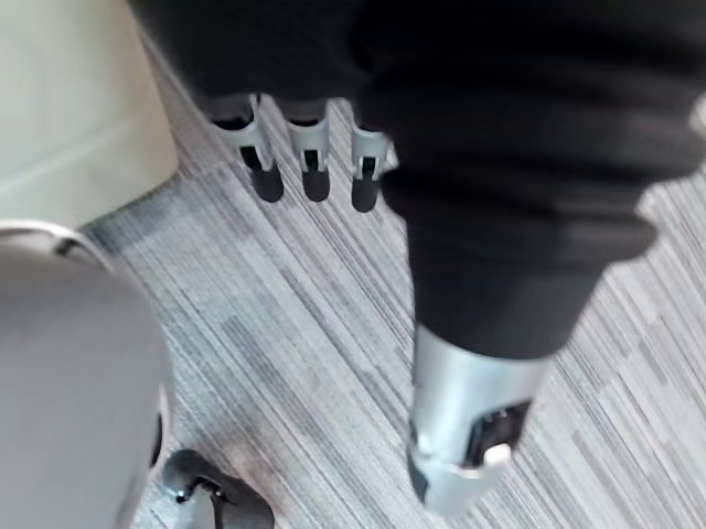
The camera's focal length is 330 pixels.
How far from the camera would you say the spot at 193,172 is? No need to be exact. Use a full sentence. The camera sees the spot at 193,172 at a depth of 54 cm.
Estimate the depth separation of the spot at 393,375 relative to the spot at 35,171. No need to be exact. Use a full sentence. Depth-wise, the spot at 393,375 exceeds the spot at 35,171 by 31 cm.
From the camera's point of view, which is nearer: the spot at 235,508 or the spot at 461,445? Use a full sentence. When the spot at 235,508 and the spot at 461,445 are compared by distance to the camera, the closer is the spot at 461,445.
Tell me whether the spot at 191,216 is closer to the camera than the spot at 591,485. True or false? True.
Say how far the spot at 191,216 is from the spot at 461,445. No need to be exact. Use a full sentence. The straight-line distance between the spot at 191,216 and the spot at 461,445 is 56 cm.
